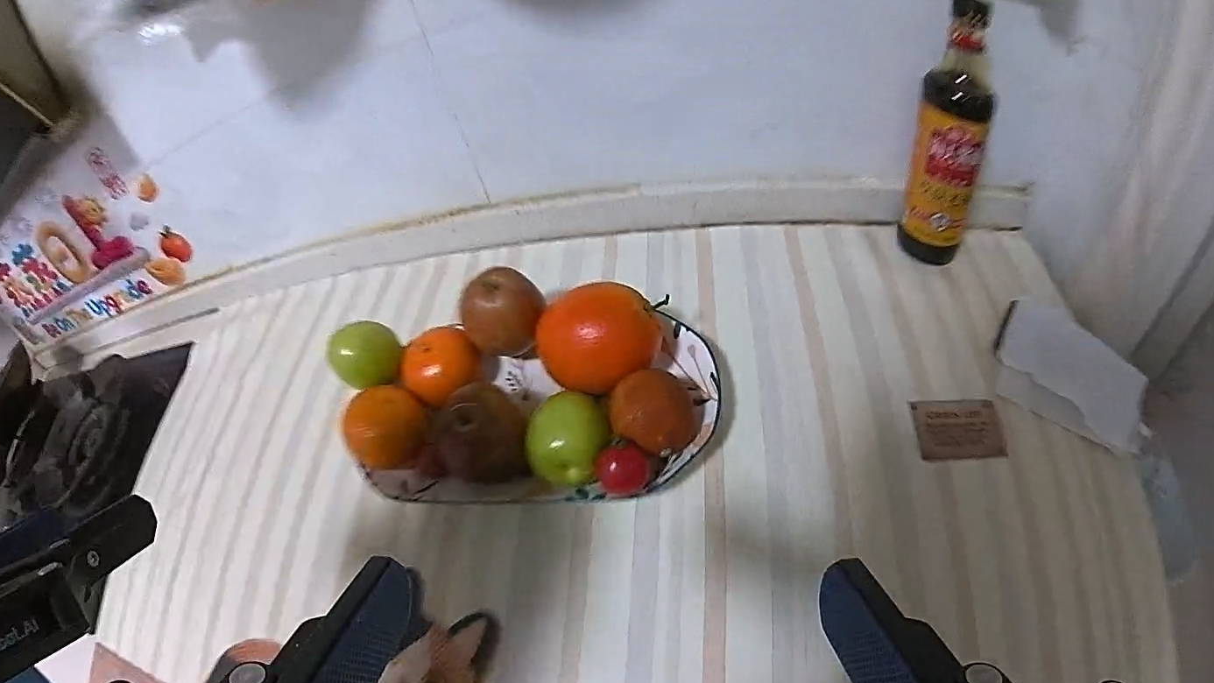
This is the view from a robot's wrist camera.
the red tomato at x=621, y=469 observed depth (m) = 0.31
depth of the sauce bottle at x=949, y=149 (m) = 0.32
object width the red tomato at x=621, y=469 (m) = 0.03
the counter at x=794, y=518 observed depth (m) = 0.32
